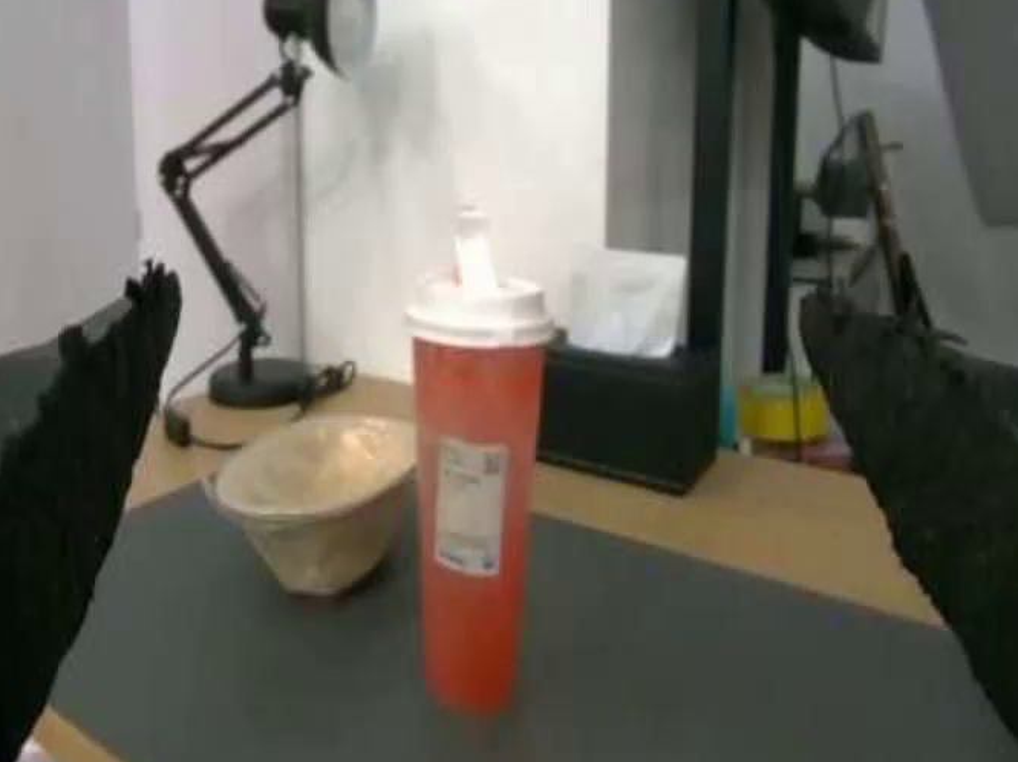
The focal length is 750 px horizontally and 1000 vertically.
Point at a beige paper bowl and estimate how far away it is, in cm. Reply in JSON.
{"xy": [326, 462], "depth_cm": 66.7}
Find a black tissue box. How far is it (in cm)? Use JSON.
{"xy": [637, 420], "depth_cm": 75.7}
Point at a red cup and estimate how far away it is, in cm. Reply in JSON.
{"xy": [479, 340], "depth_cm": 40.3}
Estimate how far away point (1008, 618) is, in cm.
8.5
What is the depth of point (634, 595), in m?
0.561
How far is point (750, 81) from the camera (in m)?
1.373
